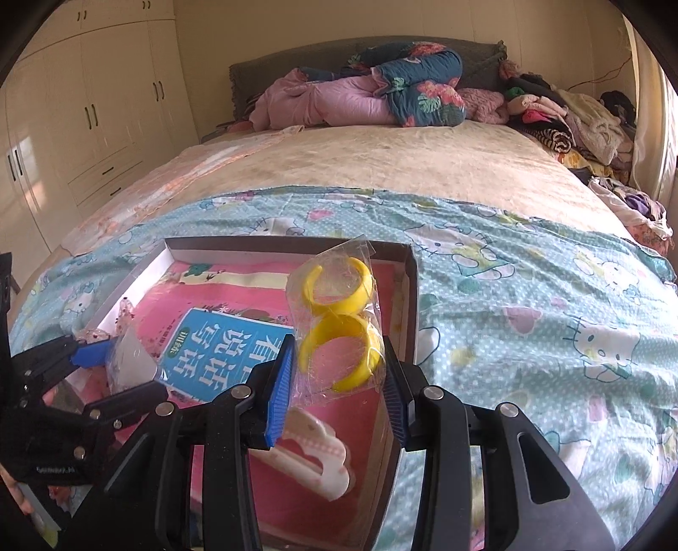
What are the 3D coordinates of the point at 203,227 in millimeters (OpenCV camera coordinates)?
(-212, -81, 371)

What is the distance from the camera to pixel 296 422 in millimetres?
117

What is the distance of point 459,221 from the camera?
0.300 meters

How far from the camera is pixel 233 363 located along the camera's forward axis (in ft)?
0.591

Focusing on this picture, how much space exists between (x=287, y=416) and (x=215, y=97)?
112.45 inches

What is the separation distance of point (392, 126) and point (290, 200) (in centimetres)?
78.2

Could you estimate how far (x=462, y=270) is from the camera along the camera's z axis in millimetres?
235

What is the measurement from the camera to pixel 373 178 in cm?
43.6

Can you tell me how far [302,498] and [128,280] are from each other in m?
0.284

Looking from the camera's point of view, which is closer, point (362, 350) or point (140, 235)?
point (362, 350)

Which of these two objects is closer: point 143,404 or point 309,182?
point 143,404

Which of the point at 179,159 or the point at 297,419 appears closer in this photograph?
the point at 297,419

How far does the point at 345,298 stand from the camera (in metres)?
0.115

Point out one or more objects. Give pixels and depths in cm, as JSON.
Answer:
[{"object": "cartoon-cat bedspread", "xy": [530, 322], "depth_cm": 16.3}]

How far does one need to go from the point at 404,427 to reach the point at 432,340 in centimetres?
11.4

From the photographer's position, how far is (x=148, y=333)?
210mm

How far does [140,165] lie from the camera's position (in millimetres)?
1698

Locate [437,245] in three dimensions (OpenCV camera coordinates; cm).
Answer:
(10.9, -3.6, 26.8)
